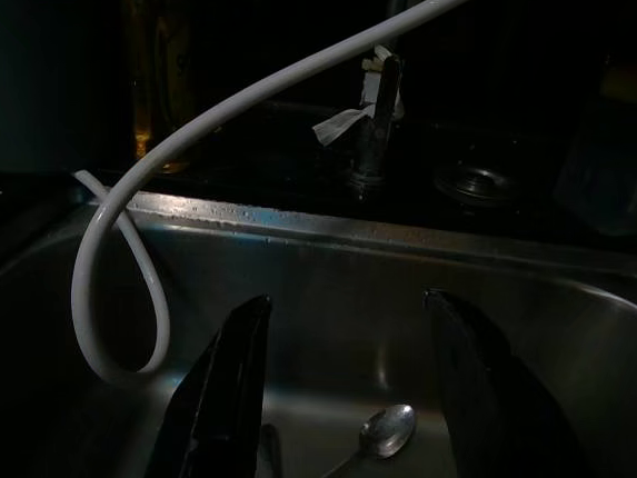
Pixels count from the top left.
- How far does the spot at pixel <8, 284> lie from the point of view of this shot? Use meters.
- About 0.30 m from the camera.
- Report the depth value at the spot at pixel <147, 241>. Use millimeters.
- Maybe 378 mm.
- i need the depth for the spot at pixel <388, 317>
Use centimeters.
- I'd say 40 cm.
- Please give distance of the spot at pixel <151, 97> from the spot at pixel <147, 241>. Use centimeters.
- I get 12 cm.
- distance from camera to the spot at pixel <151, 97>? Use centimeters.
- Maybe 37 cm.
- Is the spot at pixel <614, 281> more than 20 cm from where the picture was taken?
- Yes.
